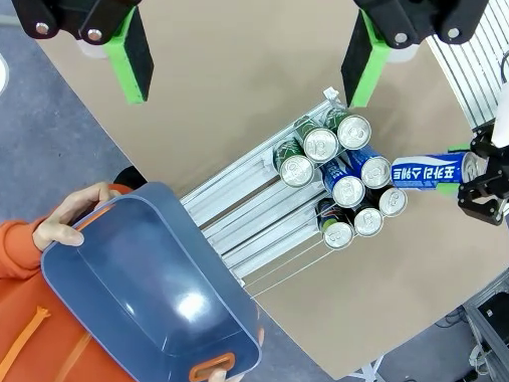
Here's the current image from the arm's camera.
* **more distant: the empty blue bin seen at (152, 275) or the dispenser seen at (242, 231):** the dispenser
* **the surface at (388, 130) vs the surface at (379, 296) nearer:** the surface at (388, 130)
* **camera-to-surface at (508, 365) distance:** 1.25 metres
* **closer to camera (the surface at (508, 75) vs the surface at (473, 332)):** the surface at (508, 75)
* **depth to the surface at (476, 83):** 0.75 metres
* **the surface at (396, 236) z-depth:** 0.73 metres
